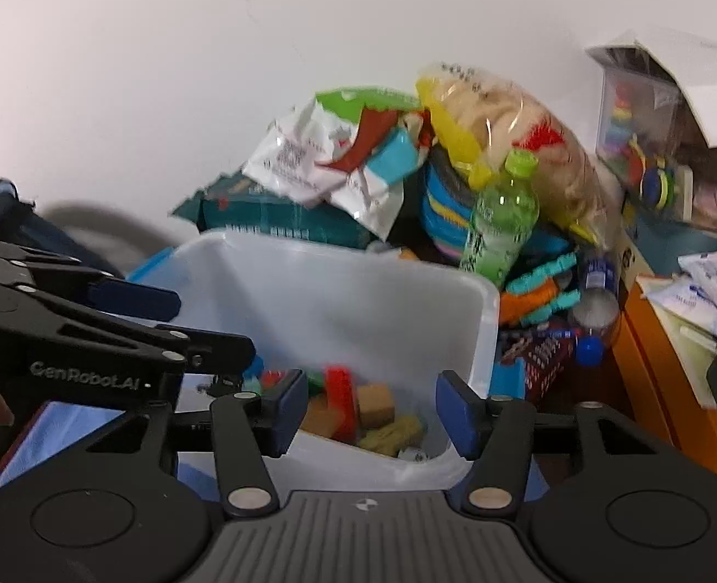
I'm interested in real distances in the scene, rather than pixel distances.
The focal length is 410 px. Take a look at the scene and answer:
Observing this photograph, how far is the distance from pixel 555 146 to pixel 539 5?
310 mm

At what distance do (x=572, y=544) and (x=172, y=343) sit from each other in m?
0.13

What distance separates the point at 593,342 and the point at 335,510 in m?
0.41

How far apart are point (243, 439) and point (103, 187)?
1.02 meters

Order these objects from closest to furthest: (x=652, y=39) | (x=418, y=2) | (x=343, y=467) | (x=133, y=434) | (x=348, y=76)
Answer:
(x=133, y=434) → (x=343, y=467) → (x=652, y=39) → (x=418, y=2) → (x=348, y=76)

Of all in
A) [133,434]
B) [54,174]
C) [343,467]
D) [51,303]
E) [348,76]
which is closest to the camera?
[133,434]

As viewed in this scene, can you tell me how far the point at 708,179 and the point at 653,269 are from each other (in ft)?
0.52

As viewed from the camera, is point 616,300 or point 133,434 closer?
point 133,434

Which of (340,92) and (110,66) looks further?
(110,66)

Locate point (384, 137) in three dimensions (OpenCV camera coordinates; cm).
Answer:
(3.0, -18.4, 46.4)

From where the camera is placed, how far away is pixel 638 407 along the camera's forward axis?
1.118ft

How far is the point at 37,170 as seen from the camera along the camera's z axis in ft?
2.80

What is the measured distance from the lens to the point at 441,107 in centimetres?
46.2

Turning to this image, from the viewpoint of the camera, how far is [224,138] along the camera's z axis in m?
0.72

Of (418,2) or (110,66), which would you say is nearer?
(418,2)

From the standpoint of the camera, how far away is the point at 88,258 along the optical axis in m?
0.68

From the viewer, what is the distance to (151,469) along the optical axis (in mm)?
60

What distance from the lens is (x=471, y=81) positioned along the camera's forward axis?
1.428 feet

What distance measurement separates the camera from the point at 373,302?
0.34 m

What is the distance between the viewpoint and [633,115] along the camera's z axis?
0.47m

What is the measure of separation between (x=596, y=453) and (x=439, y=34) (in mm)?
651

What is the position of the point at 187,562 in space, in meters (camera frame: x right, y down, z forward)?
(-0.023, 0.035, 0.041)

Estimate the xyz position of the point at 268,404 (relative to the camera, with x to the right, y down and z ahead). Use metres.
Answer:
(-0.022, 0.028, 0.096)
